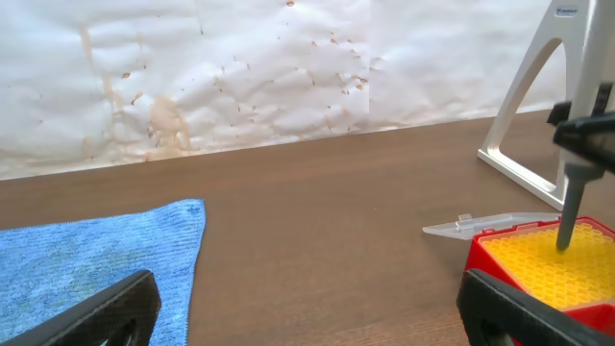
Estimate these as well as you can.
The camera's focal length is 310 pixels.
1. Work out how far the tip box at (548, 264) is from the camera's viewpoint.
About 9.8 inches.
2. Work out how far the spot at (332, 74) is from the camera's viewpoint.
About 23.0 inches.
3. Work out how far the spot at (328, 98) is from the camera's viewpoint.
About 23.7 inches.
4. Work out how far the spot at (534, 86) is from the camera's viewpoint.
About 26.7 inches.
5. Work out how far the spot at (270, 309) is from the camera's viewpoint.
About 11.4 inches.
